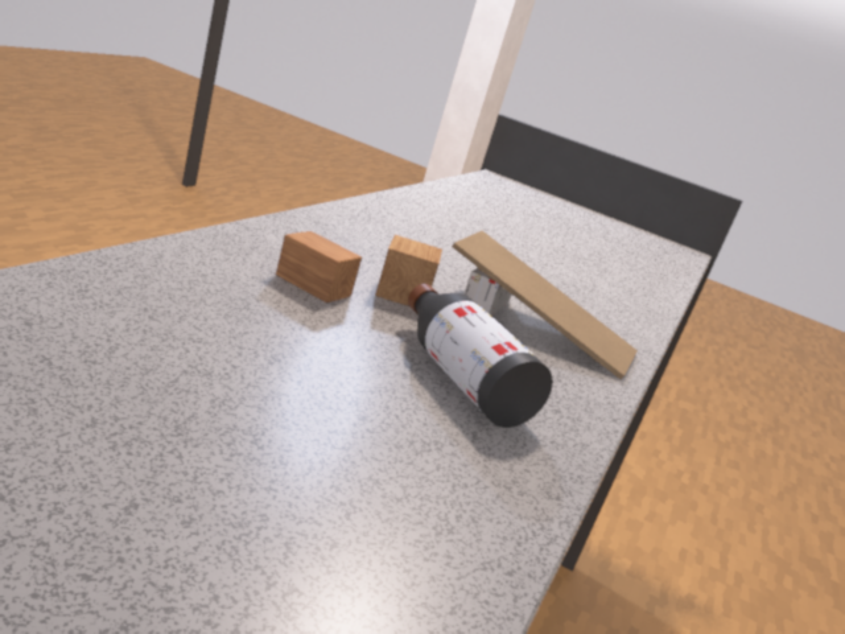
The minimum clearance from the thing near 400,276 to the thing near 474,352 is 4.1cm.
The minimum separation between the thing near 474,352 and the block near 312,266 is 6.7cm.
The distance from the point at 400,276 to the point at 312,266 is 9.9cm.
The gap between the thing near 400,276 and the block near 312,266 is 3.1cm.
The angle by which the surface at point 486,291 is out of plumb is 0 deg.
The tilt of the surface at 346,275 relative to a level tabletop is 90 deg.
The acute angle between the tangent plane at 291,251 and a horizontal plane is 90 deg.
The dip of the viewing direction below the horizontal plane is 22 deg.
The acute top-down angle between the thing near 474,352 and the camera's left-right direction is 62 deg.
